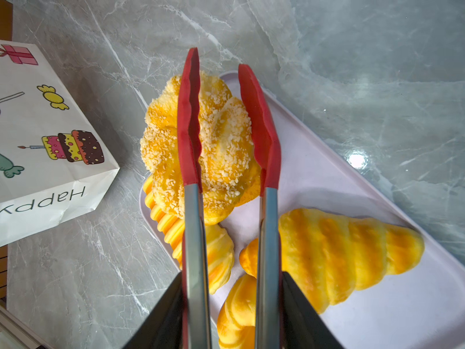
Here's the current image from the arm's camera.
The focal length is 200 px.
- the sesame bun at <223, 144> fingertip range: 3.4 inches
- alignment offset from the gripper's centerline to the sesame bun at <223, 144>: left 0.4 inches; up 1.5 inches
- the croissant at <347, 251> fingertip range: 4.1 inches
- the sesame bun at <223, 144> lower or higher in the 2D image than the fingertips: higher
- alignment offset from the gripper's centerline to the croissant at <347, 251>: right 3.4 inches; down 1.2 inches
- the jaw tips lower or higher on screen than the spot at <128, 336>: higher
